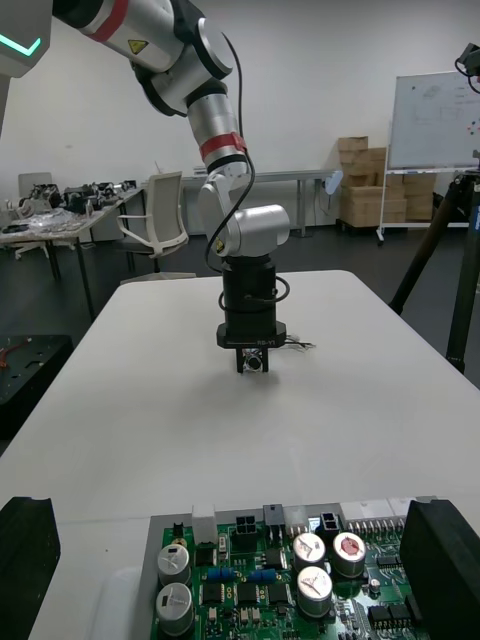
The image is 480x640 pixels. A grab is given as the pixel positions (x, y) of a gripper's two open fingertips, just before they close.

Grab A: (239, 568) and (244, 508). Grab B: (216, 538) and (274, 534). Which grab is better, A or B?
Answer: A

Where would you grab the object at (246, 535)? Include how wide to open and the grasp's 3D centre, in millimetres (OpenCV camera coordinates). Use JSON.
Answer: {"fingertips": [[242, 497], [249, 584]], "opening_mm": 58, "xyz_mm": [7, 132, 239]}

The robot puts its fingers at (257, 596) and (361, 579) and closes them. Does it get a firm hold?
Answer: No

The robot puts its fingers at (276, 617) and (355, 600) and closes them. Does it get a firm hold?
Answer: Yes

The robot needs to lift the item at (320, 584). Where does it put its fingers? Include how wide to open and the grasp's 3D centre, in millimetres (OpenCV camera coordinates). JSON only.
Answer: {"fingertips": [[276, 590], [352, 607]], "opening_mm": 39, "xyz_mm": [41, 146, 204]}

